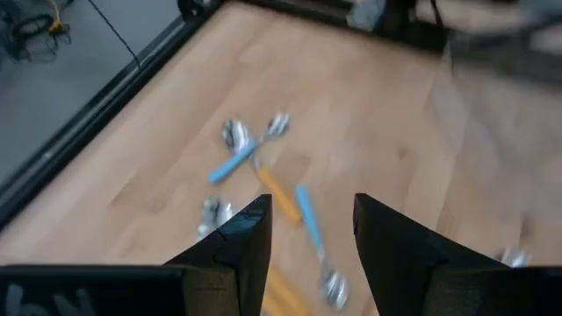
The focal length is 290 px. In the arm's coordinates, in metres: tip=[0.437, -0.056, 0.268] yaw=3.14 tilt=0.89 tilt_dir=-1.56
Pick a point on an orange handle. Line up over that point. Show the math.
Orange handle: pixel (282, 197)
Spot straight below the gripper: (297, 291)
Gap right in the image ≈ -0.018 m
Gap up in the image ≈ 0.120 m
Image right, in the arm's axes = (cos(yaw), sin(yaw)) = (cos(3.14), sin(3.14)) = (-1.000, 0.002)
Image up, in the arm's axes = (-sin(yaw), cos(yaw)) = (-0.002, -1.000)
Move = gap right × image right + gap up × image up = -0.018 × (-1.000, 0.002) + 0.120 × (-0.002, -1.000) = (0.018, -0.120) m
Target = tip + move = (0.437, -0.056) + (0.018, -0.120) = (0.455, -0.176) m
Distance to move = √(0.018² + (-0.120)²) = 0.121 m
Lined up before the move (within 0.02 m)? 0.121 ≥ 0.02, so no
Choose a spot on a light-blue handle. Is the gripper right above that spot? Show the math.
Light-blue handle: pixel (231, 165)
Spot straight below the gripper: (297, 291)
Gap right in the image ≈ -0.093 m
Gap up in the image ≈ 0.172 m
Image right, in the arm's axes = (cos(yaw), sin(yaw)) = (cos(3.14), sin(3.14)) = (-1.000, 0.002)
Image up, in the arm's axes = (-sin(yaw), cos(yaw)) = (-0.002, -1.000)
Move = gap right × image right + gap up × image up = -0.093 × (-1.000, 0.002) + 0.172 × (-0.002, -1.000) = (0.093, -0.172) m
Target = tip + move = (0.437, -0.056) + (0.093, -0.172) = (0.530, -0.228) m
Distance to move = √(0.093² + (-0.172)²) = 0.196 m
Lined up (within 0.02 m)? 0.196 ≥ 0.02, so no
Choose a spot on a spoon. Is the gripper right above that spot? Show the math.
Spoon: pixel (335, 282)
Spot straight below the gripper: (297, 291)
Gap right in the image ≈ 0.046 m
Gap up in the image ≈ 0.011 m
Image right, in the arm's axes = (cos(yaw), sin(yaw)) = (cos(3.14), sin(3.14)) = (-1.000, 0.002)
Image up, in the arm's axes = (-sin(yaw), cos(yaw)) = (-0.002, -1.000)
Move = gap right × image right + gap up × image up = 0.046 × (-1.000, 0.002) + 0.011 × (-0.002, -1.000) = (-0.046, -0.011) m
Target = tip + move = (0.437, -0.056) + (-0.046, -0.011) = (0.391, -0.067) m
Distance to move = √((-0.046)² + (-0.011)²) = 0.047 m
Lined up (within 0.02 m)? 0.047 ≥ 0.02, so no
